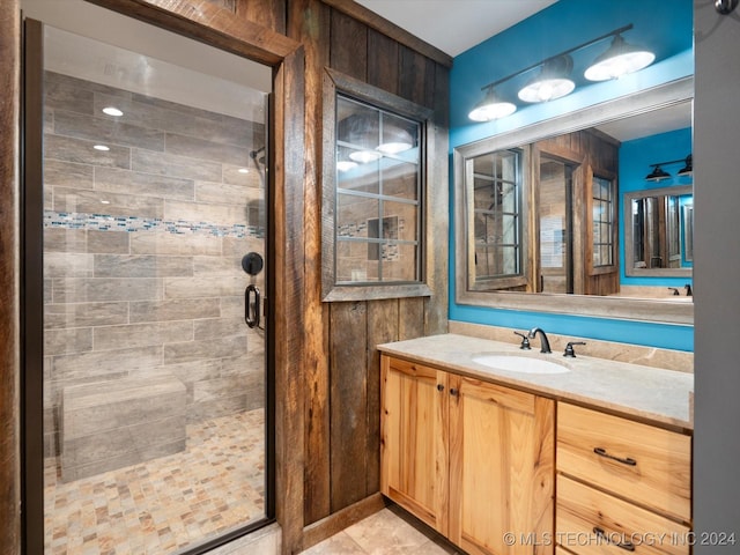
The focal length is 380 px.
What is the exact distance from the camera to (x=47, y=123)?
139cm

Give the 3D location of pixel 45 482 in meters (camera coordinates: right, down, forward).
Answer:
(-1.18, 0.75, 1.38)

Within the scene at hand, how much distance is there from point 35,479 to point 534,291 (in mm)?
2199

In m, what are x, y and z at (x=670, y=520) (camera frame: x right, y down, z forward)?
(0.85, 0.69, 1.08)

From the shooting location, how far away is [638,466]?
1.14 metres

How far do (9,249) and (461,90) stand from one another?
7.49ft

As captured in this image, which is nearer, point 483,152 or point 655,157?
point 655,157

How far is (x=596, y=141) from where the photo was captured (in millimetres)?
1772

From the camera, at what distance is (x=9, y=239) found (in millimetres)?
1160

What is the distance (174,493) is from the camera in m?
1.96

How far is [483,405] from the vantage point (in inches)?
61.0

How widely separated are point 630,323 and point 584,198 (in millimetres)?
611

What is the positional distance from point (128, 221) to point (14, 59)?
4.07 feet

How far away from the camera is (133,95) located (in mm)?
2195

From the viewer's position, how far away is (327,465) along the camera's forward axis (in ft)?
6.10

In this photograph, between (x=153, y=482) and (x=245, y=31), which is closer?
(x=245, y=31)

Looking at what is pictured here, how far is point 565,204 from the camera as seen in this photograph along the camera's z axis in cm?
189

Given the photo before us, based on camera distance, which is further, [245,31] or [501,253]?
[501,253]

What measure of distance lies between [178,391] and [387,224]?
5.41ft

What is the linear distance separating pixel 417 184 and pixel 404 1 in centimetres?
90

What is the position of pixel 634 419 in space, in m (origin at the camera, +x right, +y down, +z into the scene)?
(0.80, 0.43, 1.15)
